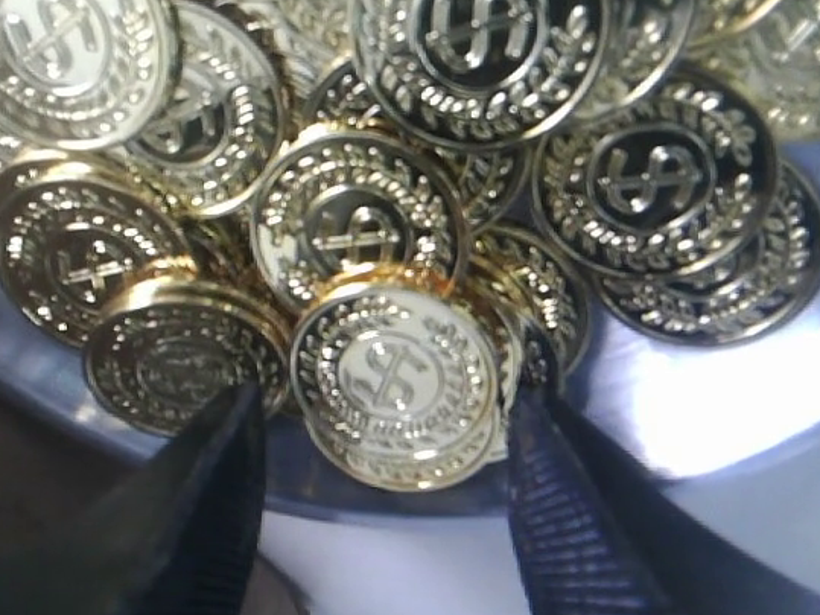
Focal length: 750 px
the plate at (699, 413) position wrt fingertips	4.9 centimetres right; 0.3 centimetres up; 0.4 centimetres forward
